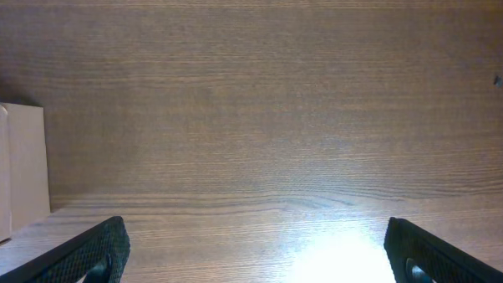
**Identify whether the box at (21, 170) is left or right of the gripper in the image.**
left

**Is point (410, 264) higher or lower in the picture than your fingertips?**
lower

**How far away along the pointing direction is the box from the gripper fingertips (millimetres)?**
173

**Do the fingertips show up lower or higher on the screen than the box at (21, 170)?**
lower

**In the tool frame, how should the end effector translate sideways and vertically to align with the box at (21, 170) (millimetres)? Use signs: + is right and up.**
(-258, -87)

